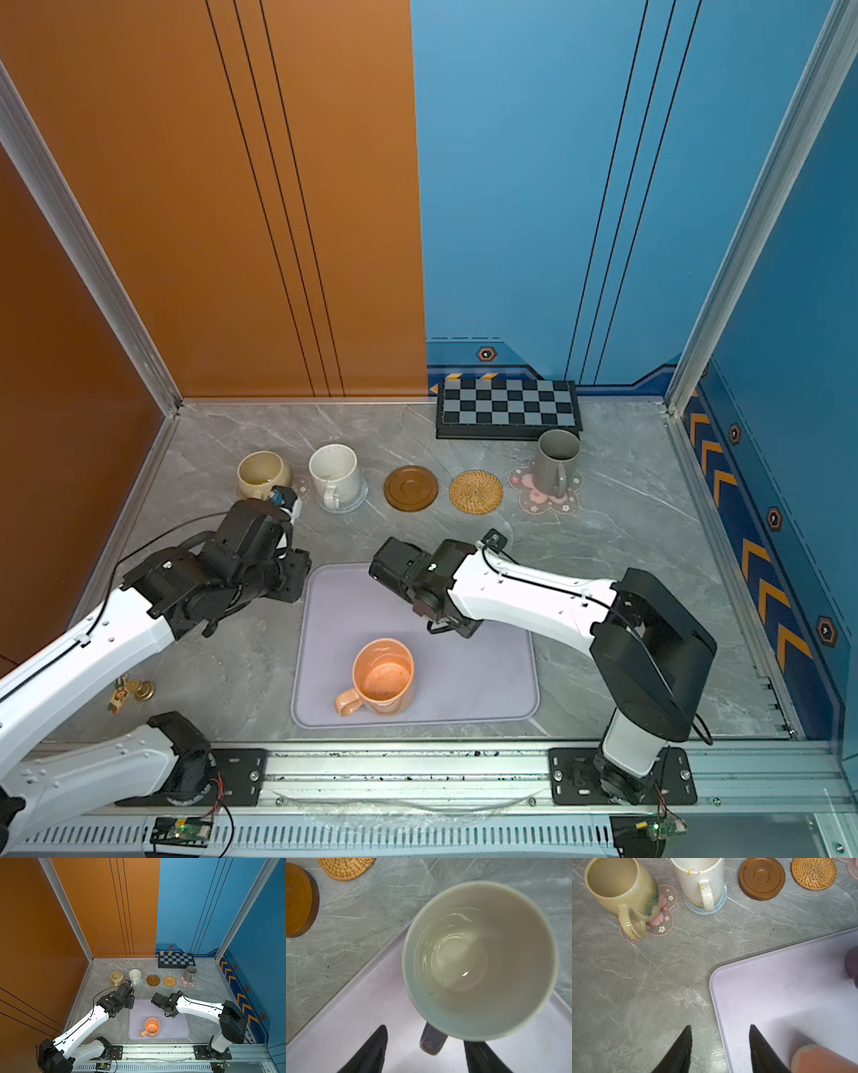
the pink flower coaster @ (664, 919) ↔ the surface at (688, 943) distance:
7.8 cm
the surface at (768, 901) ↔ the surface at (713, 1035) distance:
30.0 cm
the surface at (823, 1045) ↔ the surface at (801, 1006) distance:
7.6 cm
